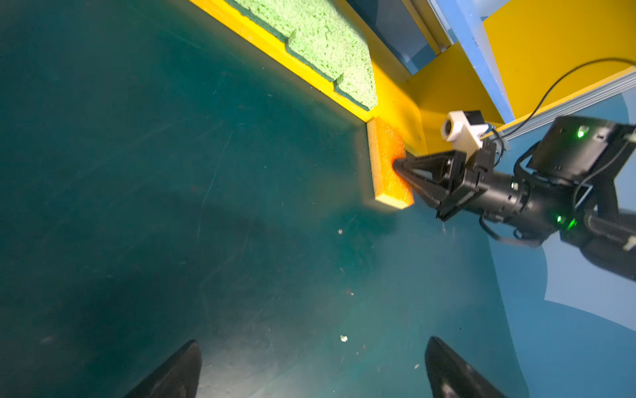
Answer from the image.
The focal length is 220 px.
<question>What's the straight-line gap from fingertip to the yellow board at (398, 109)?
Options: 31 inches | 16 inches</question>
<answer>16 inches</answer>
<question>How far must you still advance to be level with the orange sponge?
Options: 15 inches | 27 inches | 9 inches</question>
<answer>9 inches</answer>
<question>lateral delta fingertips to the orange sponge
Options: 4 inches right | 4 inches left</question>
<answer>4 inches right</answer>
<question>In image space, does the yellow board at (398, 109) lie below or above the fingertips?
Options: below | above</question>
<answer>above</answer>
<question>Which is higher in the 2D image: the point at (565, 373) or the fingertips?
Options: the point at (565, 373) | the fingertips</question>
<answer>the fingertips</answer>
